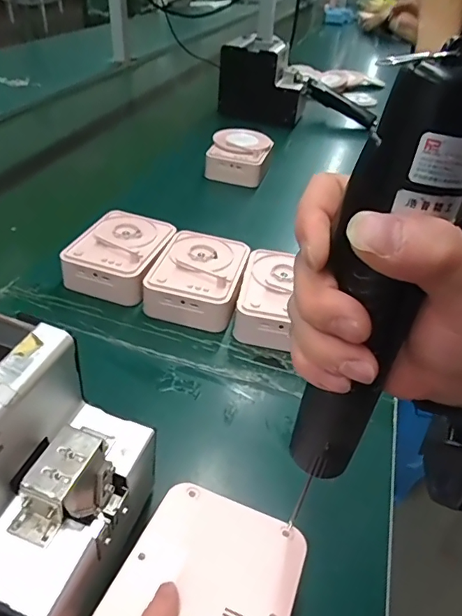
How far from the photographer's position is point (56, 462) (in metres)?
0.27

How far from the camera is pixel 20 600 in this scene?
23.4 cm

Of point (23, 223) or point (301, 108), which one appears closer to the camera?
point (23, 223)

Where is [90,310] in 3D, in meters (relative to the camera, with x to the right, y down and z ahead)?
(-0.156, 0.003, 0.521)

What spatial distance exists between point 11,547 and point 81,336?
26.0cm

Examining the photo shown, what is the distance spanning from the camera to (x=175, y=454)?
15.60 inches

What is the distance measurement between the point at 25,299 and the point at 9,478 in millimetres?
282

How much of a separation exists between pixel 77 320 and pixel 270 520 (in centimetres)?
30.0

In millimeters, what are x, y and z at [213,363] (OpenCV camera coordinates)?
(-18, 56, 476)

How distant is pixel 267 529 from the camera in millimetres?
306

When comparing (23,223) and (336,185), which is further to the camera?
(23,223)

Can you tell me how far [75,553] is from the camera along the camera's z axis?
25.4 centimetres

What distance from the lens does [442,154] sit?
0.15 metres

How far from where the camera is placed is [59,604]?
0.794ft

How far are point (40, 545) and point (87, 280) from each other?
320 mm

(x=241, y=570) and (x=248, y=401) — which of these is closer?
(x=241, y=570)

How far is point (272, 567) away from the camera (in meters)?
0.28

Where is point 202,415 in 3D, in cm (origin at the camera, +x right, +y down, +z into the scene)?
(-2.6, 9.7, 42.8)

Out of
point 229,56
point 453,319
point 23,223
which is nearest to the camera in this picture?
point 453,319

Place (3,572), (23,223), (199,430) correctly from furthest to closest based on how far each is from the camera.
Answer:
(23,223) → (199,430) → (3,572)

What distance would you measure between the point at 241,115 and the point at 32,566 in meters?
0.97

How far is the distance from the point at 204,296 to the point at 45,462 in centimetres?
26.1

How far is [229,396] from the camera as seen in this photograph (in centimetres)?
44.4
